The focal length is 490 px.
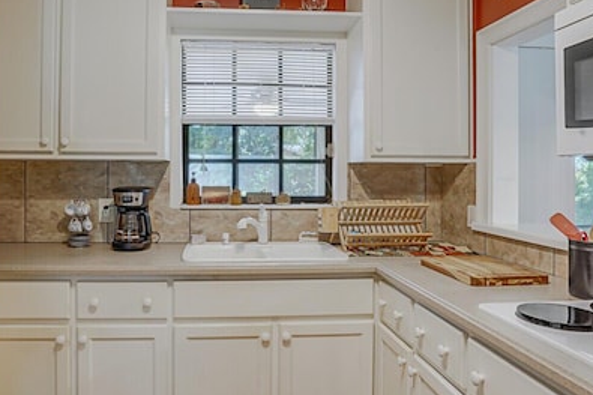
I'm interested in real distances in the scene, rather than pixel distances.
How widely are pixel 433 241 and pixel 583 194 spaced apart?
0.78m

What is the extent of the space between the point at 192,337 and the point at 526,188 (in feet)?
6.00

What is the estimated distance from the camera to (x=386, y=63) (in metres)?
2.50

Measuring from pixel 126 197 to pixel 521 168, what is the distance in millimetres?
2013

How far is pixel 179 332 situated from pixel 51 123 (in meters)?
1.15

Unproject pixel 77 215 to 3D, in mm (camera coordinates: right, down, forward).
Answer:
(-1141, 93, 2452)

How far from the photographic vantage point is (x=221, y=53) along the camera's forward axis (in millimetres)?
2708

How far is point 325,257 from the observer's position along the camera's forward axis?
247cm

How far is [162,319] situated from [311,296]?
65cm

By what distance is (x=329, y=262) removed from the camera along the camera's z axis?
2.25m

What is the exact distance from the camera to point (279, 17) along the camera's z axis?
2.50 meters

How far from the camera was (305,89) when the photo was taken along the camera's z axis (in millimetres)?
2808

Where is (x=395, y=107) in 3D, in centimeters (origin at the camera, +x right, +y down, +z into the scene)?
(50, -46, 252)

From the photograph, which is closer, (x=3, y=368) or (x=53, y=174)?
(x=3, y=368)

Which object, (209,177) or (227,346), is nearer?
(227,346)

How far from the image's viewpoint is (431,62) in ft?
8.32

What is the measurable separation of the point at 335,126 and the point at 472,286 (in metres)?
1.27

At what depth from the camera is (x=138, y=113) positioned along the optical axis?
229cm

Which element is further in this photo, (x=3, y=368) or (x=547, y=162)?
(x=547, y=162)

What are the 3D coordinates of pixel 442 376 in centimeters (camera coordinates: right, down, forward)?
(47, 58, 169)

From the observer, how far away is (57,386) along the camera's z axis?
2.04 metres
